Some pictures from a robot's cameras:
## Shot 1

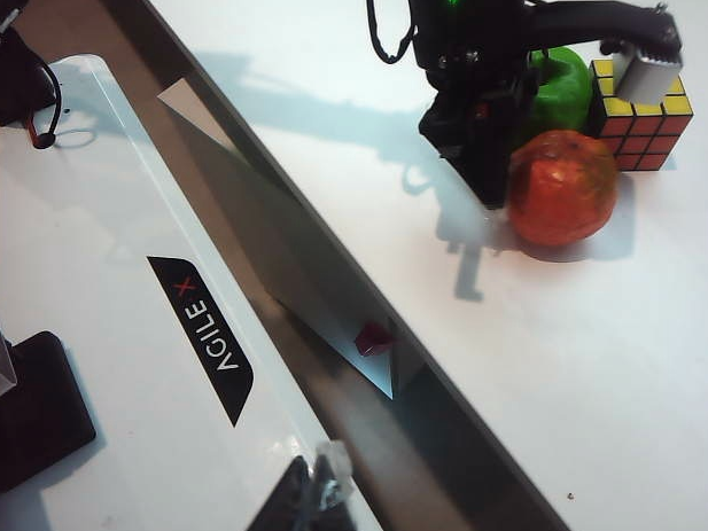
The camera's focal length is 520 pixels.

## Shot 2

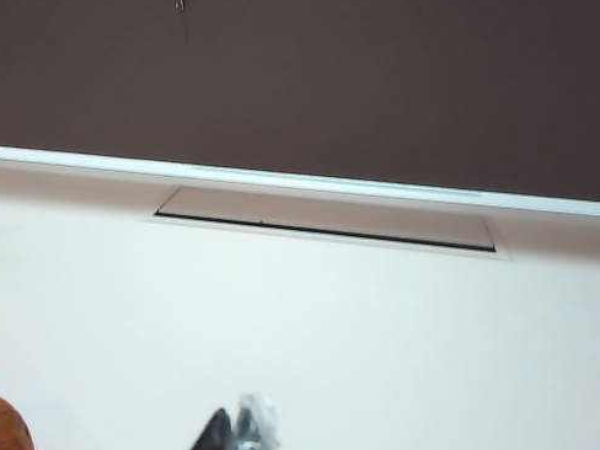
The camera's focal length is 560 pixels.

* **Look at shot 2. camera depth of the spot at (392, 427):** 34.9 centimeters.
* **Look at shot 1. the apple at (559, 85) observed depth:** 35.2 centimeters.
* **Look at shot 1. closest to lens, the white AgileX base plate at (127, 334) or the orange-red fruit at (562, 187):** The orange-red fruit.
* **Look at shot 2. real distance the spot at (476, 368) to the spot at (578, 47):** 40.1 centimeters.
